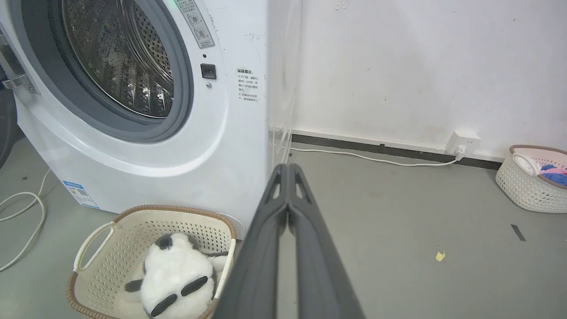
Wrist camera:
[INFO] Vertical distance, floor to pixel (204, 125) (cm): 38
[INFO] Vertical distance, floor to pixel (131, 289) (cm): 3
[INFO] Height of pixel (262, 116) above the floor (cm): 43
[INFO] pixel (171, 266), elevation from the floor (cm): 13
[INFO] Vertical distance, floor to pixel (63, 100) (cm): 39
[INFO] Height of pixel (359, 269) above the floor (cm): 0
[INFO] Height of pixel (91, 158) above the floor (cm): 26
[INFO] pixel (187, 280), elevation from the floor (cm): 13
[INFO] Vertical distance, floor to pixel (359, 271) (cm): 0
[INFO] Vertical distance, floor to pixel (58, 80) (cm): 43
